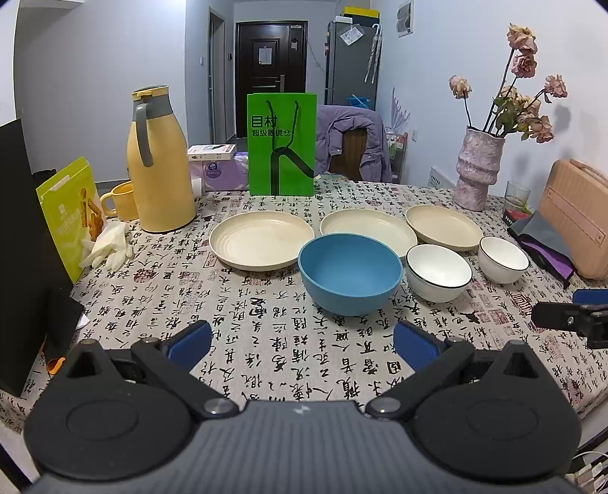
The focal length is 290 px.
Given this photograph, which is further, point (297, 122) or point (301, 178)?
point (301, 178)

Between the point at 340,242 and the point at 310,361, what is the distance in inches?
7.97

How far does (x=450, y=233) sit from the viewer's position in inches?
25.03

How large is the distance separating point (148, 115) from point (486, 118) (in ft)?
4.658

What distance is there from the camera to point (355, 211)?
649 millimetres

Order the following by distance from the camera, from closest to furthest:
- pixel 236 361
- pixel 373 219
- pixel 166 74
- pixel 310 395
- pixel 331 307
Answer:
pixel 310 395, pixel 236 361, pixel 331 307, pixel 373 219, pixel 166 74

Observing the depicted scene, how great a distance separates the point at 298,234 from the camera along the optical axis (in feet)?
1.932

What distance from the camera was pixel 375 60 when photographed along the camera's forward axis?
8.694 feet

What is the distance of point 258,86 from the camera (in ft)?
14.267

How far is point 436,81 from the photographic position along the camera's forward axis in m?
1.531

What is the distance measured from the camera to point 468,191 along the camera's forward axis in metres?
0.749

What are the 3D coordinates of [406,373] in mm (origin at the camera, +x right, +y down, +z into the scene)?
(132, 162, 326)

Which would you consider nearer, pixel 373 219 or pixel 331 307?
pixel 331 307

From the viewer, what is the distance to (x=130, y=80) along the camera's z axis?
7.222 ft

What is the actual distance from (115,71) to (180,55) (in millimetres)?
788

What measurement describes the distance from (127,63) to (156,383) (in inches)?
131.42

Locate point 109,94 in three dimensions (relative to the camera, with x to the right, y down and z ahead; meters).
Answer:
(-2.109, -1.677, 2.237)

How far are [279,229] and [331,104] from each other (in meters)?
2.867

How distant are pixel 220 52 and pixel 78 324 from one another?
4.401 m

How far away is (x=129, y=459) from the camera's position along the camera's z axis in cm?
3.5

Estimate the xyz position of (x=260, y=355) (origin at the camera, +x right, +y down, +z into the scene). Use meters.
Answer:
(-0.056, 0.139, 0.348)

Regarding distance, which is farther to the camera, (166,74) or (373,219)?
(166,74)

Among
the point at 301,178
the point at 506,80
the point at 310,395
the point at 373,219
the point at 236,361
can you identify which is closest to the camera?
the point at 310,395
